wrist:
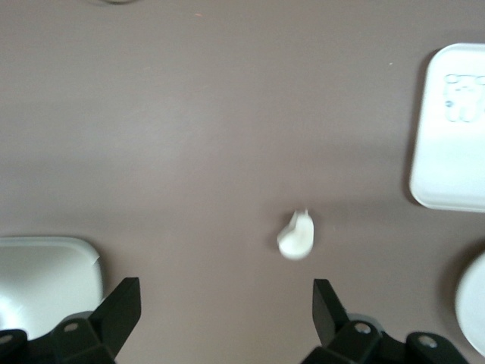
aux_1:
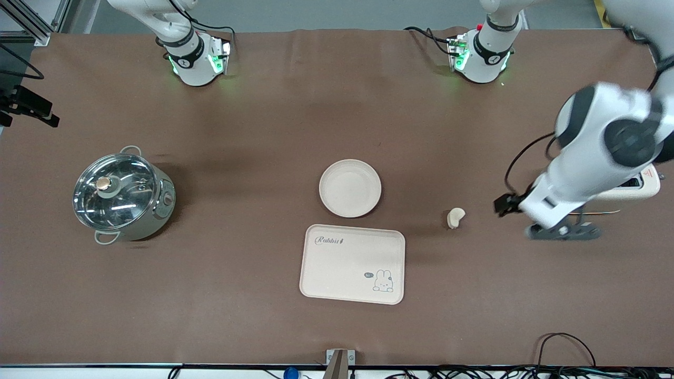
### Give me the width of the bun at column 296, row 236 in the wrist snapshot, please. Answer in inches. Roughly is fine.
2 inches

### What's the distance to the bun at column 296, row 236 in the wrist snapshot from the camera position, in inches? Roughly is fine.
16 inches

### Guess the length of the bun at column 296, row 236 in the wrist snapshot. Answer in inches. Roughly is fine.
3 inches

